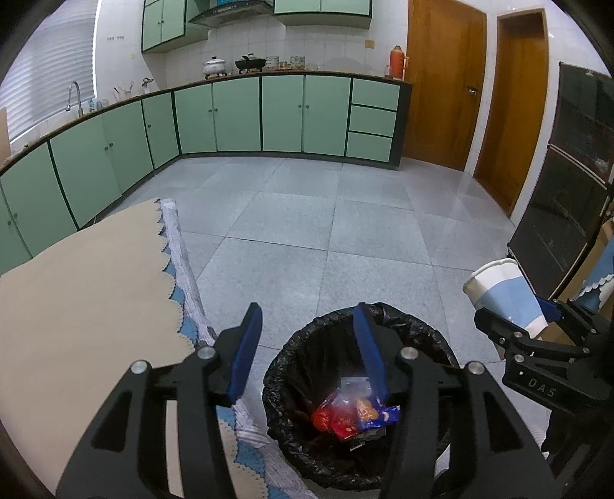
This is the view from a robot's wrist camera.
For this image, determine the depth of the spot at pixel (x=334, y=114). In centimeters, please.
162.0 cm.

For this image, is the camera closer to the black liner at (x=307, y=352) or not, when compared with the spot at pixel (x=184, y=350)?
No.

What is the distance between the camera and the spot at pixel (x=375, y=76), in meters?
1.366 m.

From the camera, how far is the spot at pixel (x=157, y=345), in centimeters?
13.8 cm.

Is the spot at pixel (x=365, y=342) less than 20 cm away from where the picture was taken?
Yes.

